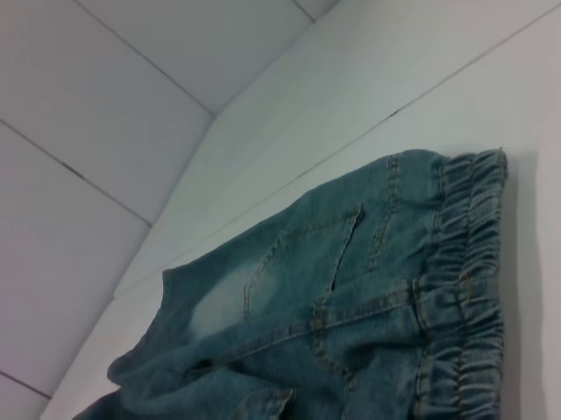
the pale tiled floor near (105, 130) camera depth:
1128 millimeters.
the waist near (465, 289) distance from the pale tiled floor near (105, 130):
1007 millimeters.
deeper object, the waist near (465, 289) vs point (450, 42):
Point (450, 42).
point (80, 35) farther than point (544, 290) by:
908 millimeters.
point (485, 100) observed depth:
404 millimeters.
